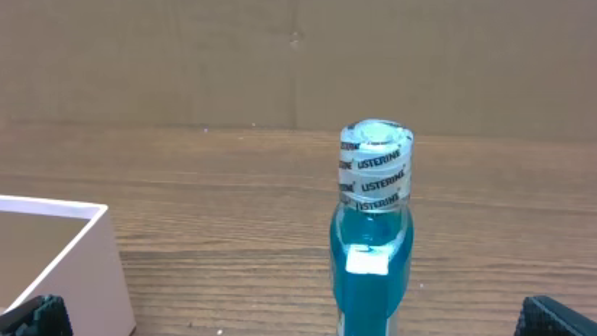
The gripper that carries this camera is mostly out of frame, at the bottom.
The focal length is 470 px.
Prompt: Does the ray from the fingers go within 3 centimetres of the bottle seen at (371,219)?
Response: No.

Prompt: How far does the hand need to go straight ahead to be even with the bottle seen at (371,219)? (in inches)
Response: That'd be 3.8 inches.

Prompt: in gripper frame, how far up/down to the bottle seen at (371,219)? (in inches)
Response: You'd move 1.5 inches down.

